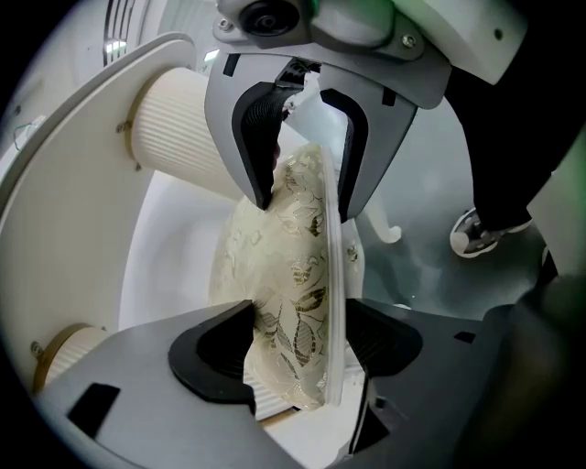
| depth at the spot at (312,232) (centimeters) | 8.7 |
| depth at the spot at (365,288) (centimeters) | 42.8 |
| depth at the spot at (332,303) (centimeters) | 7.3 |
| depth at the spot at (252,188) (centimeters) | 9.4 |
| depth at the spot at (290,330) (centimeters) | 6.6 |
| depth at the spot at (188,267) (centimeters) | 48.9 |
